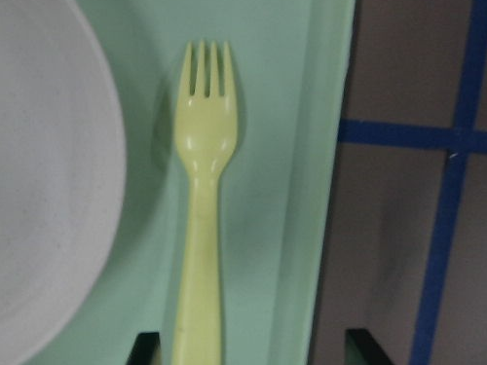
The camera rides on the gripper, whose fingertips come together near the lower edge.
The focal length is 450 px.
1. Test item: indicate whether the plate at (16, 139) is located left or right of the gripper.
With the gripper as reference, the plate at (16, 139) sits to the left.
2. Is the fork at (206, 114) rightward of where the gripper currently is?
No.
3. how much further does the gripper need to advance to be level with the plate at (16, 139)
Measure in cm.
Along the gripper's pointing direction, the plate at (16, 139) lies ahead of the fingertips by 3.4 cm.
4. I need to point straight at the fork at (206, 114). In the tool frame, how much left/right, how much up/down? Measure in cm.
Aligning the claw with the fork at (206, 114) in the gripper frame takes 1.7 cm to the left and 8.5 cm up.
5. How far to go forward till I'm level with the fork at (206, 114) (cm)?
The axial distance from the jaws to the fork at (206, 114) is 3.4 cm.
